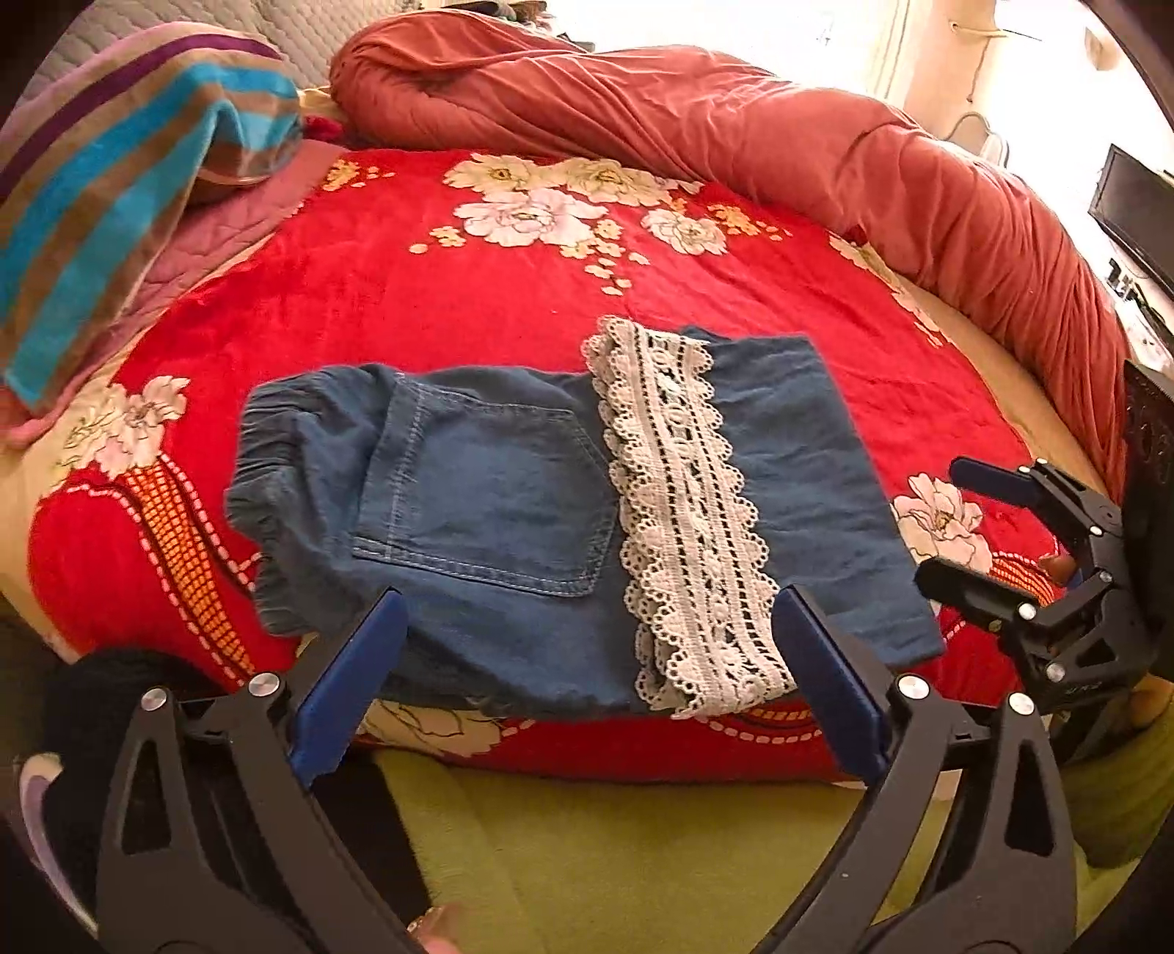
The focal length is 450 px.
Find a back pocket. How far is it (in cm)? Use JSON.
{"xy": [483, 492], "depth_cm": 19.3}
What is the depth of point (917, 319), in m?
0.45
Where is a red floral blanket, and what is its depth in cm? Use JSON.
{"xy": [417, 260], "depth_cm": 34.3}
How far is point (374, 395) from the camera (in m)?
0.19
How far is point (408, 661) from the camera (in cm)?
13.8
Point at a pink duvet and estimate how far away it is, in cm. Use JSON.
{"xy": [870, 187], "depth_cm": 53.9}
